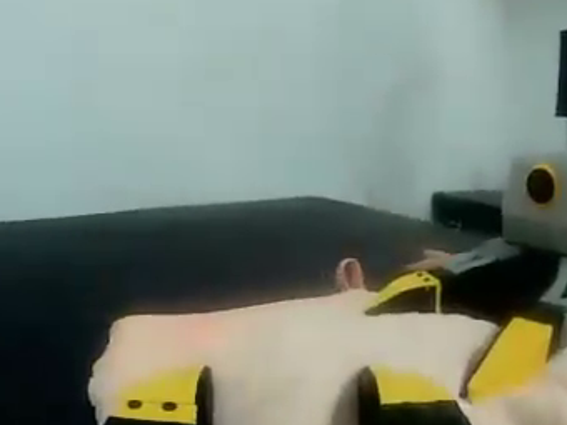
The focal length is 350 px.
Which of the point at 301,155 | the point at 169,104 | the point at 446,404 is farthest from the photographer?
the point at 301,155

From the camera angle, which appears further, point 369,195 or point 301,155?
point 369,195

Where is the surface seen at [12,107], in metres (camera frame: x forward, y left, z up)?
(0.317, 0.326, 0.126)

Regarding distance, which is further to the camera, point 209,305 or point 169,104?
point 169,104

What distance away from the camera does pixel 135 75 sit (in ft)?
1.40

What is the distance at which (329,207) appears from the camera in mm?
630

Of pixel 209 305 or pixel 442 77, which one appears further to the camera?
pixel 442 77

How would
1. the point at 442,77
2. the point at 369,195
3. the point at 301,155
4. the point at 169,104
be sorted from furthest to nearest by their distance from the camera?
the point at 442,77
the point at 369,195
the point at 301,155
the point at 169,104

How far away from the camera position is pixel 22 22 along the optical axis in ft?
0.96

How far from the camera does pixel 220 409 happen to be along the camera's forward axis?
0.10m

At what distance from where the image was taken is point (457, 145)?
47.75 inches

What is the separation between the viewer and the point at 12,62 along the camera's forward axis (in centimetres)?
30.0

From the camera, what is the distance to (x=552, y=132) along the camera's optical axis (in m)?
1.61

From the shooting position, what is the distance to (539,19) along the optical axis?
1399 mm

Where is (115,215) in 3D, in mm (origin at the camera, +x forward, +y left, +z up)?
(421, 217, -4)

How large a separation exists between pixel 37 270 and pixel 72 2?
33.7 centimetres

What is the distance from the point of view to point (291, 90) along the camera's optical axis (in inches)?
25.03

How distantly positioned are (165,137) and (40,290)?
1.095ft

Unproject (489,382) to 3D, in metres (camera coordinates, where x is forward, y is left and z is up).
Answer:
(0.107, -0.079, -0.065)

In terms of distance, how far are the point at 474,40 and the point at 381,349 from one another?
1453 millimetres

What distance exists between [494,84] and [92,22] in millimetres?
1646

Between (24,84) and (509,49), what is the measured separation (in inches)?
80.84

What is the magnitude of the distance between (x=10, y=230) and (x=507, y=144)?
209.3 centimetres
